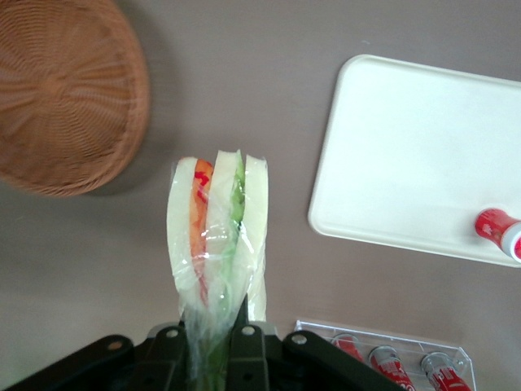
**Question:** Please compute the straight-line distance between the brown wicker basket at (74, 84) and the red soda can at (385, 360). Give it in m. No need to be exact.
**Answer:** 0.66 metres

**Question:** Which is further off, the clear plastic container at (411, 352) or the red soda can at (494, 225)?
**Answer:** The clear plastic container

